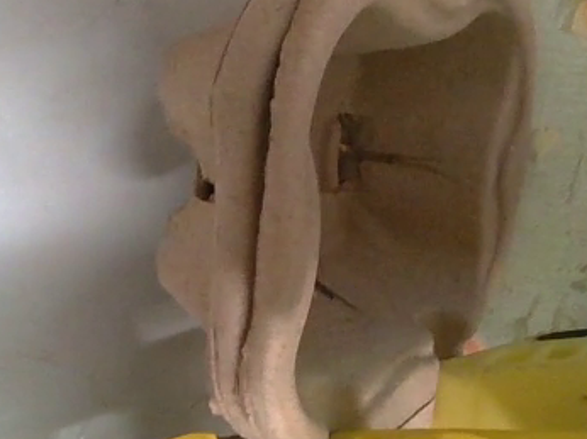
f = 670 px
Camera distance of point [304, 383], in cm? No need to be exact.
14 cm
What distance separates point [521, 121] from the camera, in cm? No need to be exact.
17 cm
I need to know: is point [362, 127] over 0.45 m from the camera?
no
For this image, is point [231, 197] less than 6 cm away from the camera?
no
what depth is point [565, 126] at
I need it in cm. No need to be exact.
19 cm
